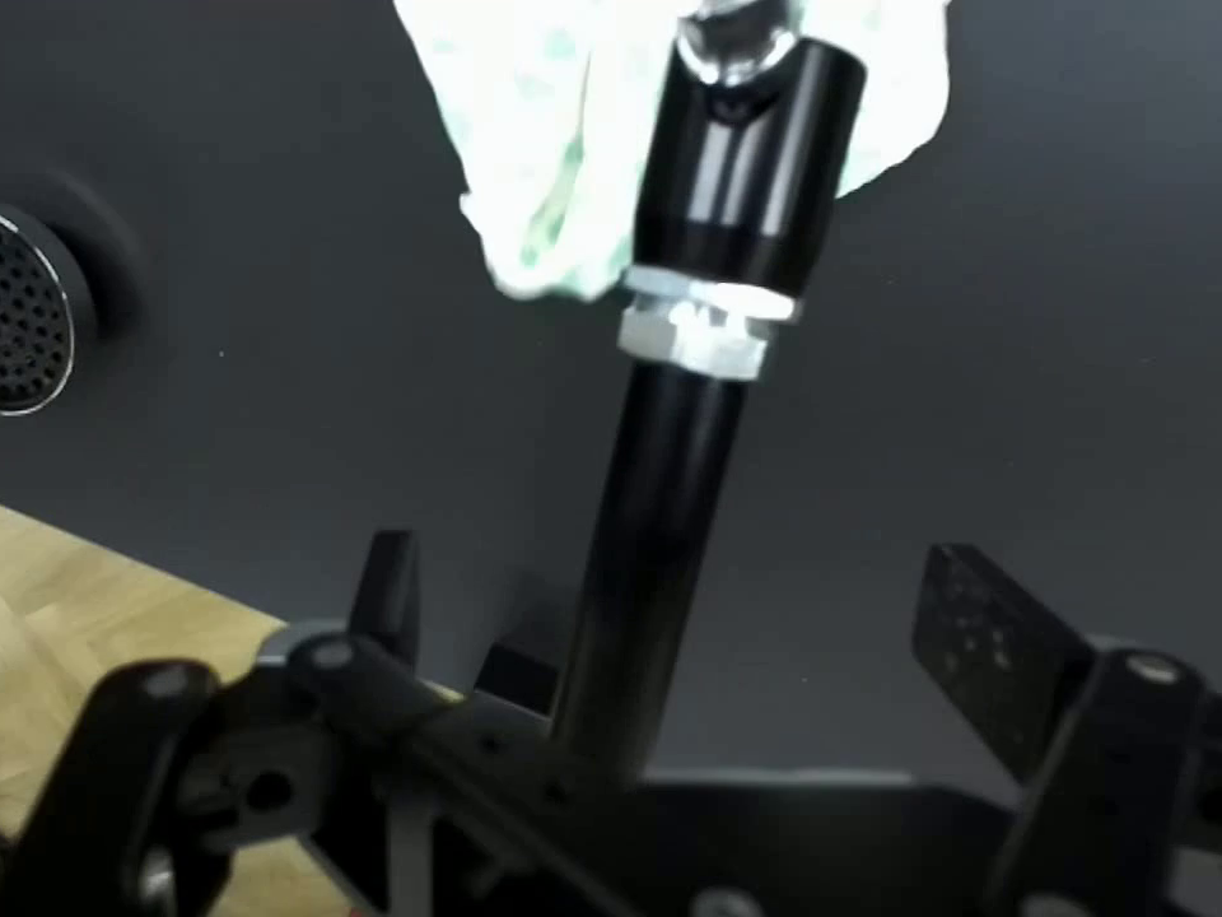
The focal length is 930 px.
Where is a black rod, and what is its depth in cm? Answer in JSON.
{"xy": [682, 405], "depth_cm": 15.1}
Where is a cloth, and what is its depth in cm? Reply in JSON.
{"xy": [541, 65], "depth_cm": 32.8}
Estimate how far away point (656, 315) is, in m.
0.15
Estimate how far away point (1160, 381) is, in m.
0.32
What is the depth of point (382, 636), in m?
0.12
